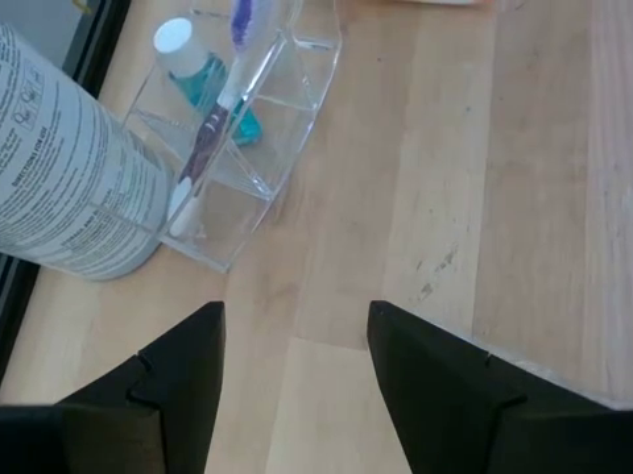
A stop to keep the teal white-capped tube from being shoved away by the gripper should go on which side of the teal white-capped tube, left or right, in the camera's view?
left
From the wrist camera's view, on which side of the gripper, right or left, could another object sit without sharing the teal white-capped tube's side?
right
